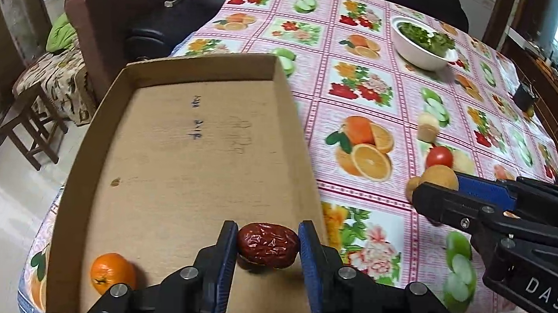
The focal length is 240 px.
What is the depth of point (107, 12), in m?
0.826
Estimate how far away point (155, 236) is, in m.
0.173
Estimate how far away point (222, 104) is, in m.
0.267
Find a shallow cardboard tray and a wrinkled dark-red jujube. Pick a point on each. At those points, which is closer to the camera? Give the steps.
Shallow cardboard tray: pixel (202, 129), depth ≈ 24.2 cm
Wrinkled dark-red jujube: pixel (268, 245), depth ≈ 10.9 cm
Depths: 10.9 < 24.2
Closer: wrinkled dark-red jujube
